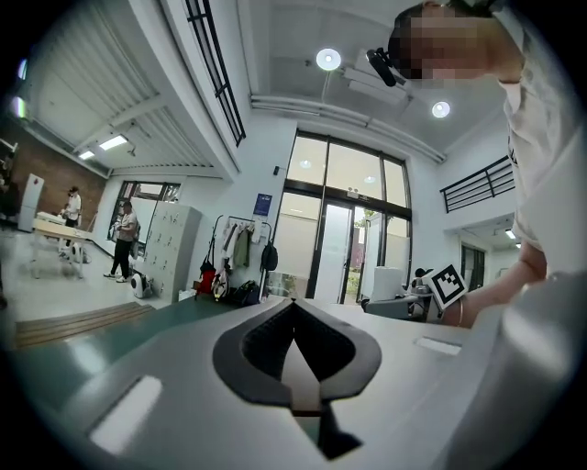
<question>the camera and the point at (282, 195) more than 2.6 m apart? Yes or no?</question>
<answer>Yes.</answer>
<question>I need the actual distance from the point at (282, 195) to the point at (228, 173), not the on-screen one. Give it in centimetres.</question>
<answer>Best guess: 140.5 cm.</answer>
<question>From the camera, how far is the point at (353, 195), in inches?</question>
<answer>Roughly 139.1 in from the viewpoint.</answer>
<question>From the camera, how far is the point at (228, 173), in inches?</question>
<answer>The depth is 106.2 in.</answer>
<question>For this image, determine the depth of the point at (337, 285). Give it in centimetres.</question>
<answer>Roughly 322.8 cm from the viewpoint.</answer>
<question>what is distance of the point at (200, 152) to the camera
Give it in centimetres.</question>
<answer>I'd estimate 243.8 cm.</answer>
